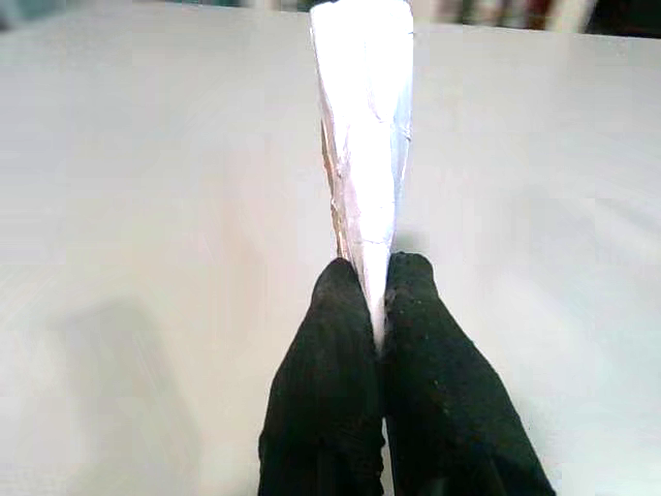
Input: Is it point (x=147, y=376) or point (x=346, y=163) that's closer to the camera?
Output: point (x=346, y=163)
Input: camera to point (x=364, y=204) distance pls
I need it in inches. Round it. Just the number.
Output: 3
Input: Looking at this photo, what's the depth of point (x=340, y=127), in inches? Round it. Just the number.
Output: 4
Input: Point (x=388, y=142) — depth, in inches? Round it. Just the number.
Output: 4
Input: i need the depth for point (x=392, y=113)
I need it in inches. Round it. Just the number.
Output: 4
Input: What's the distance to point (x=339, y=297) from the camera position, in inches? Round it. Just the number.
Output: 3
